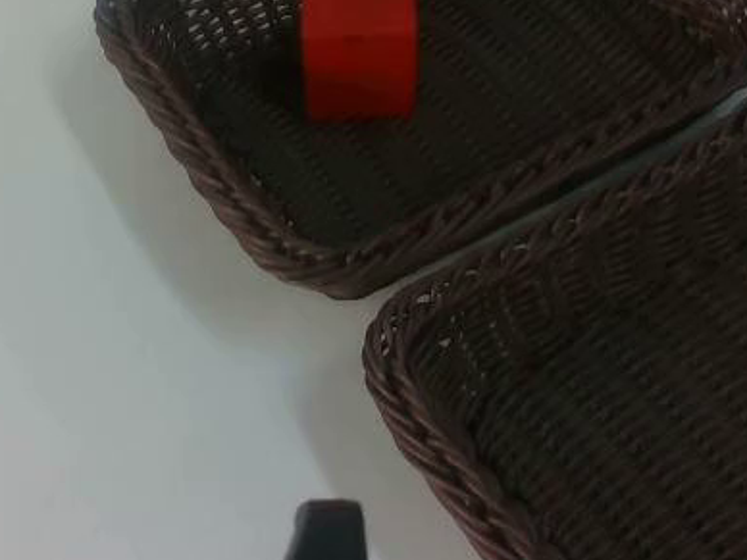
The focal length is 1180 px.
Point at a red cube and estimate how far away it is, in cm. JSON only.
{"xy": [360, 2], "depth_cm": 50.3}
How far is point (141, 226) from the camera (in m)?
0.528
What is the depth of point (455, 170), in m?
0.519
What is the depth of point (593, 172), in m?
0.463
